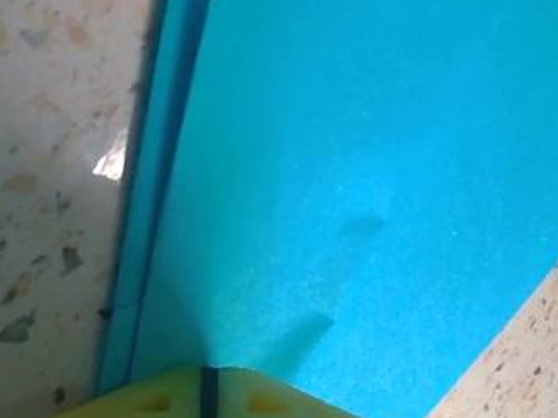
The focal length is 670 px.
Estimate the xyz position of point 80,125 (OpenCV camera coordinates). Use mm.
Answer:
(-21, -9, 69)

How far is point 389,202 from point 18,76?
0.061 meters

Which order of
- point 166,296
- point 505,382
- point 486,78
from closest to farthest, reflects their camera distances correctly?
1. point 166,296
2. point 486,78
3. point 505,382

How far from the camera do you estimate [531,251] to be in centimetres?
13.9

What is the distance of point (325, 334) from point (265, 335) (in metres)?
0.013

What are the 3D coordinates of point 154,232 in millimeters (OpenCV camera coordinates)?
(-15, 3, 80)

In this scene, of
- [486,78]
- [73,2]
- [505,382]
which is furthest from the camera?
[505,382]

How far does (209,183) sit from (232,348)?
2.6cm

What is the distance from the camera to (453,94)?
0.105 m

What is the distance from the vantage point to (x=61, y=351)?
0.079m

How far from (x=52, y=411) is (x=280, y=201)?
0.128 ft

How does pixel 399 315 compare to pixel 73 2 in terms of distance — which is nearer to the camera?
pixel 73 2

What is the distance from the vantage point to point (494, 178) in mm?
122

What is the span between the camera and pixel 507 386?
15.7 cm

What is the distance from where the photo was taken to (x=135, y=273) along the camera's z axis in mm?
81

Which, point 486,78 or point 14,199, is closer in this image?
point 14,199

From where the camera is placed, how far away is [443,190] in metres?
0.113

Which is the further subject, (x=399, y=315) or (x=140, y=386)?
(x=399, y=315)

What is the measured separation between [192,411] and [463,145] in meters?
0.062

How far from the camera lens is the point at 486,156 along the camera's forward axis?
0.117m

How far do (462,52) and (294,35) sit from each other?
3.3 cm

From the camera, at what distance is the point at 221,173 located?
8.2 cm

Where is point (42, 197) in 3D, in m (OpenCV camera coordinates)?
(-0.025, -0.001, 0.070)
